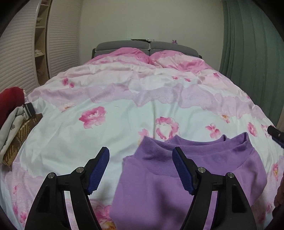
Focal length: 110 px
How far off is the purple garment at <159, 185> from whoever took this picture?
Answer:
Roughly 0.146 m.
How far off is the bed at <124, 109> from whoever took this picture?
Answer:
Roughly 0.280 m.
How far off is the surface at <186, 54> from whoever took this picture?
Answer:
Roughly 1.450 m.
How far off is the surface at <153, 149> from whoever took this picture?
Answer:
Roughly 0.186 m.
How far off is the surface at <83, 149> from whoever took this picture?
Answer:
Roughly 0.194 m.
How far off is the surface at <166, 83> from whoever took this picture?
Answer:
Roughly 0.411 m.
